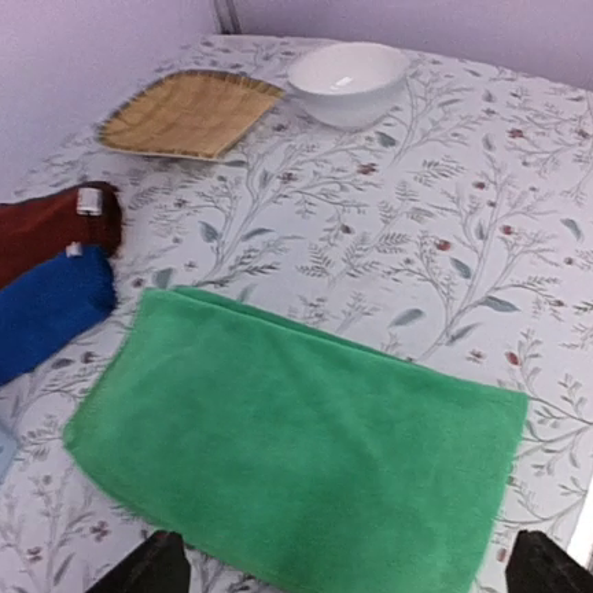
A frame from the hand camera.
Align with the towel located at (x=29, y=232): left or right?
A: right
B: left
Answer: B
In the direction the gripper is pointing, how far off is the cloth located at (x=341, y=470)?
A: 13.5 cm
B: 6.8 cm
Answer: A
Along the approach axis only, how far from the fingertips to the towel located at (x=29, y=232)?
A: 108.0 cm
B: 55.4 cm
C: 28.4 cm
Answer: C
Is the closest approach of the TCP's axis to the cloth located at (x=341, y=470) within 4.8 cm?
A: Yes
B: No
Answer: B
